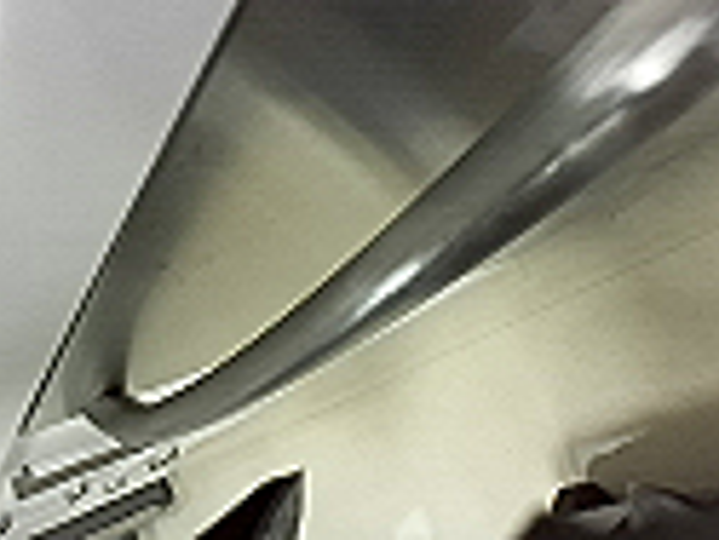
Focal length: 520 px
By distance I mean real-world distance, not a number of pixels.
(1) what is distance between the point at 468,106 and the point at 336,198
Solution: About 6.2cm.
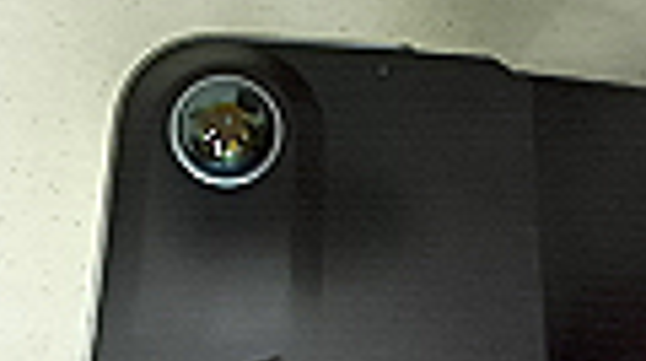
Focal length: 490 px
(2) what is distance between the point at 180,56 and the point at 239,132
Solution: About 5.1cm.
